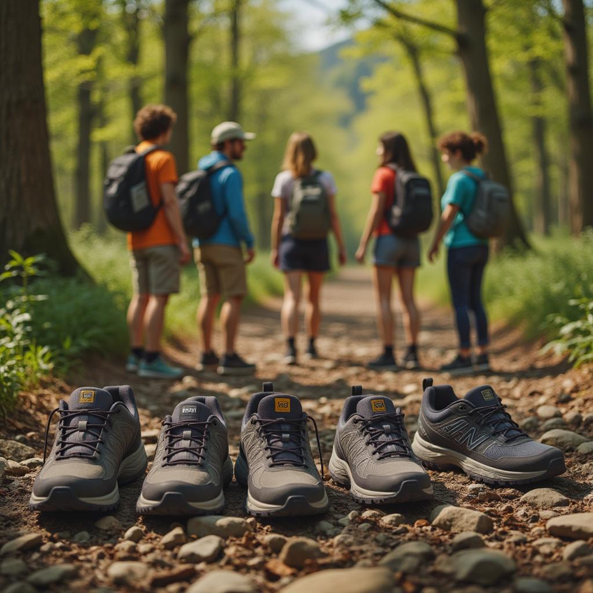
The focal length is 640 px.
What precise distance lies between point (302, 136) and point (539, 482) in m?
4.36

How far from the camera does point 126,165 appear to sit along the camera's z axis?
5.43 metres

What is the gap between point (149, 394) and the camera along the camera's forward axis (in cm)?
519

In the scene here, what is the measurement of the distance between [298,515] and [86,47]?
16.6 m

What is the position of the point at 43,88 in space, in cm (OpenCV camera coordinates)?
(-239, -196, 607)

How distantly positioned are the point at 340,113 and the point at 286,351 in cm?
3829

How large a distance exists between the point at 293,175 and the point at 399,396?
2.59 meters

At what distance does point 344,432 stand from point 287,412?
33 cm

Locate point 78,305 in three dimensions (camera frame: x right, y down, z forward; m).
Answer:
(-1.89, 0.08, 5.59)

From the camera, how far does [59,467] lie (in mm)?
2553

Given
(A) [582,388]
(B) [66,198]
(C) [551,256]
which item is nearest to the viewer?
(A) [582,388]

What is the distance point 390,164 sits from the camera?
6281 mm

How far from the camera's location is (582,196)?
10.7 meters

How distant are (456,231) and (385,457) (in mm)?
3562

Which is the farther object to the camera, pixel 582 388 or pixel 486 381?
pixel 486 381

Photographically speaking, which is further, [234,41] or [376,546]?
[234,41]

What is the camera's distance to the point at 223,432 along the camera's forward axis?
285 centimetres

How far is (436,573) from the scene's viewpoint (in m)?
2.08

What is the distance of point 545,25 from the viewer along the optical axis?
15766mm

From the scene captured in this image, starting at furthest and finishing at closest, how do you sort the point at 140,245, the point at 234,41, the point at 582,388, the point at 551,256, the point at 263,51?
the point at 263,51, the point at 234,41, the point at 551,256, the point at 140,245, the point at 582,388

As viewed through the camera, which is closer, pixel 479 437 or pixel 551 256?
pixel 479 437

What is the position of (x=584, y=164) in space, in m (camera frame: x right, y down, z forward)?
(4.82, -2.21, 10.79)

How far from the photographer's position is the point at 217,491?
2568 millimetres
